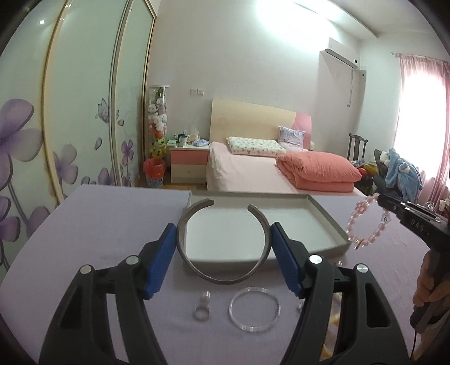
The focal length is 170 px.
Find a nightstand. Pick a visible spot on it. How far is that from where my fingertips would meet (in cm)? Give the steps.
Where the fingertips would meet: pixel (224, 228), depth: about 13.1 cm
Nightstand: pixel (189, 160), depth: about 197.8 cm
Ahead = object depth - fingertip depth = 197.8 - 13.1 = 184.7 cm
Right of the fingertips: about -40.1 cm
Down from the fingertips: about -30.4 cm
Distance = sqrt(ahead^2 + right^2 + down^2) = sqrt(184.7^2 + (-40.1)^2 + (-30.4)^2) = 191.4 cm
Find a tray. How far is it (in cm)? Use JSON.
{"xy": [224, 236], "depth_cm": 32.4}
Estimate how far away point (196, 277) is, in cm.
23.2
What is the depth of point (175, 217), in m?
0.36
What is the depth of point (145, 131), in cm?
203.6
